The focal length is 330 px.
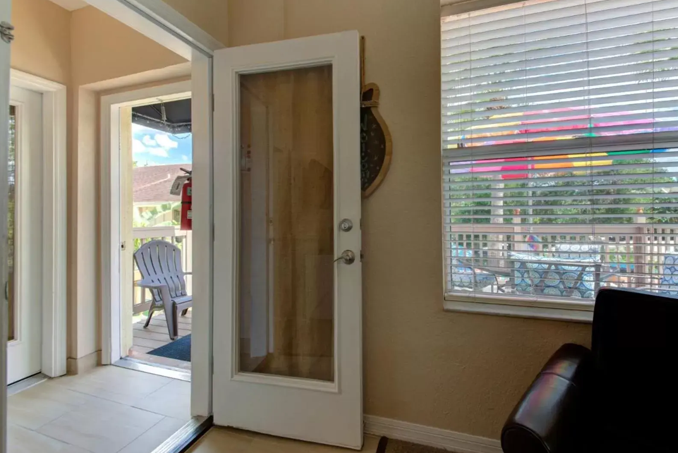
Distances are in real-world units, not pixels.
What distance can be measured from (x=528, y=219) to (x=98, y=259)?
2.95 m

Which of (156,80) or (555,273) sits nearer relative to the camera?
(555,273)

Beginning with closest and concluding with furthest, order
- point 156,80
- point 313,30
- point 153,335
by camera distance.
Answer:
point 313,30 < point 156,80 < point 153,335

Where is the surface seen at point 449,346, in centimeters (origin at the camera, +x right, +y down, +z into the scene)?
(54, 58, 164)

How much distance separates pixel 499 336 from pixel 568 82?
1.21 metres

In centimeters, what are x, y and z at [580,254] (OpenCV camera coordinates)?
(110, 13, 148)

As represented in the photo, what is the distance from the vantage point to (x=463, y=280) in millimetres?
1667

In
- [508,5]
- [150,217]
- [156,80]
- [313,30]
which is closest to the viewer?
[508,5]

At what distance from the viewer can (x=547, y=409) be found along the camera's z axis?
0.94 m

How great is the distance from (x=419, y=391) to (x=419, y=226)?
83 centimetres

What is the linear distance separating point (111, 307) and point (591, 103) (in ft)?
10.9

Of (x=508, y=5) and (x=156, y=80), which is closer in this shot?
(x=508, y=5)

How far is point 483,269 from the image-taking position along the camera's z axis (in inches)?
64.3

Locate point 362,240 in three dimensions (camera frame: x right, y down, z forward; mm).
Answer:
(126, 68, 1744)

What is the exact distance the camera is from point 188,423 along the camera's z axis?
1883 mm

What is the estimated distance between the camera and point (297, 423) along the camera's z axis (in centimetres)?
173

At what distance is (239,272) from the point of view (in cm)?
187

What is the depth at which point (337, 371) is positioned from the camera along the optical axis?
65.4 inches

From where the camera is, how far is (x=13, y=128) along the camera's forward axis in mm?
2328

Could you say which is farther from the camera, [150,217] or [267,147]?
[150,217]

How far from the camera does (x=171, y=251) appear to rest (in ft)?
12.9

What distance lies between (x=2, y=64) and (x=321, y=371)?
1728 mm

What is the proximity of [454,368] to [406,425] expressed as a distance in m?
0.39
